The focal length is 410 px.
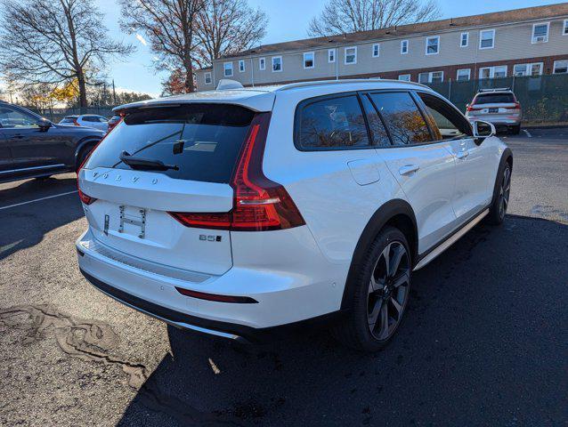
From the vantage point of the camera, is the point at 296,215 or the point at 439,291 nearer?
the point at 296,215

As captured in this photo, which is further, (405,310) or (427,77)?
(427,77)

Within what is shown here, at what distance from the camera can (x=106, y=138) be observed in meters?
2.94

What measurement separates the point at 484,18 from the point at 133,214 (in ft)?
124

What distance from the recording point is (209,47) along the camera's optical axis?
41.9m

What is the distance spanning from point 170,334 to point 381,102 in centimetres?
228

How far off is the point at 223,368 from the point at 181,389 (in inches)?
11.3

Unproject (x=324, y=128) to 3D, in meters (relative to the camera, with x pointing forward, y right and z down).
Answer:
(2.40, 0.24, -0.50)

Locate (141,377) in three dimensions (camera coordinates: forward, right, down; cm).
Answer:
(248, -87, 100)

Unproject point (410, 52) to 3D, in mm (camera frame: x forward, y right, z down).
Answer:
(32562, 10163, -12944)

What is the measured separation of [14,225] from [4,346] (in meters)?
3.57

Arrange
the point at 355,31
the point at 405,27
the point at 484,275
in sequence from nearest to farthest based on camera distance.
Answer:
the point at 484,275 < the point at 405,27 < the point at 355,31

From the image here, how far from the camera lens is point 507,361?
2502 mm

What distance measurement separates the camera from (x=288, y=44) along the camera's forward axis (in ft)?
130

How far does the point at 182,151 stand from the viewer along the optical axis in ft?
7.41

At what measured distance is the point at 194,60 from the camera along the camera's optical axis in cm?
4006

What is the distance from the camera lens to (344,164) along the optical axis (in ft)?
7.61

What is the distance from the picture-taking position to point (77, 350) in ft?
9.07

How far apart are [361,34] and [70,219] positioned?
36349 millimetres

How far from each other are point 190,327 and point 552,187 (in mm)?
7341

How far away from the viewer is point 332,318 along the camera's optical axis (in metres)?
2.22

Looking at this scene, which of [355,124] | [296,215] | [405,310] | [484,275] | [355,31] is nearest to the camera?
[296,215]

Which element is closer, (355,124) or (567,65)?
(355,124)
